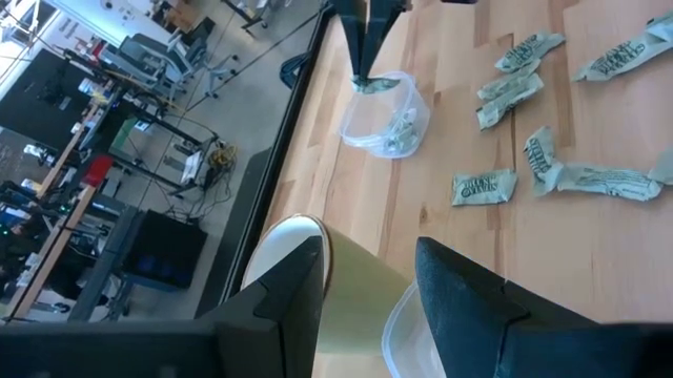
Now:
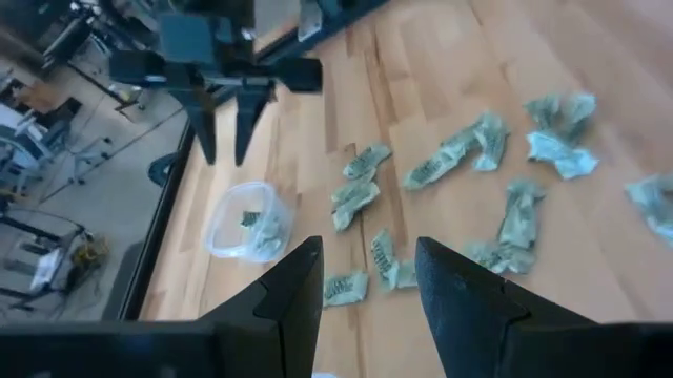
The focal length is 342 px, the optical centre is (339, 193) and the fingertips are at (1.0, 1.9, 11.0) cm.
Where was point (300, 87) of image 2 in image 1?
out of view
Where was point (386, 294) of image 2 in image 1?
[539, 197]
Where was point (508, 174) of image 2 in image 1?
out of view
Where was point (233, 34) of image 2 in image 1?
out of view
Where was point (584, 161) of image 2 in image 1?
out of view
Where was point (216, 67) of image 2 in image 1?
out of view
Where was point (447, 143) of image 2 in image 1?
[660, 20]
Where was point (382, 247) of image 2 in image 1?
[540, 146]
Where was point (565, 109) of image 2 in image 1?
out of view
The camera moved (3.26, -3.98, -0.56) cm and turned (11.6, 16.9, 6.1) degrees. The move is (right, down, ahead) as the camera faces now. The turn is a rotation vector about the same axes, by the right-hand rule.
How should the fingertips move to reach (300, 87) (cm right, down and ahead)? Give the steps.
In image 1: out of view, so can't triangulate
Depth by eye: about 30.9 cm
Right of the camera = (x - centre x) * depth / focal length = (300 - 339) * 30.9 / 342 = -3.5 cm
Down from the camera = (y - centre y) * depth / focal length = (87 - 193) * 30.9 / 342 = -9.6 cm
Offset = (right, down, depth) - fingertips = (-3.5, -9.6, 30.9) - (1.0, 1.9, 11.0) = (-4.5, -11.5, 19.9) cm
Between the fingers? no
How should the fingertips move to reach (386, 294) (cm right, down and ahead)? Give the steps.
In image 1: (539, 197)
Lens distortion: small
Without the rotation = (539, 197) rotated by (-11.6, -16.9, -6.1) degrees = (425, 249)
Disparity in y = 249 - 294 = -45 px
Pixels from centre = 249 - 193 = 56 px
Depth = (focal length * move down - pixels from centre * move ahead) / disparity = (342 * (-3.98) - 56 * (-0.56)) / (-45) = (-1361.16 - (-31.36)) / (-45) = -1329.8 / (-45) = 29.6 cm
Right of the camera = (x - centre x) * depth / focal length = (386 - 339) * 29.6 / 342 = 4.1 cm
Down from the camera = (y - centre y) * depth / focal length = (294 - 193) * 29.6 / 342 = 8.7 cm
Offset = (right, down, depth) - fingertips = (4.1, 8.7, 29.6) - (1.0, 1.9, 11.0) = (3.1, 6.8, 18.6) cm
Between the fingers? no
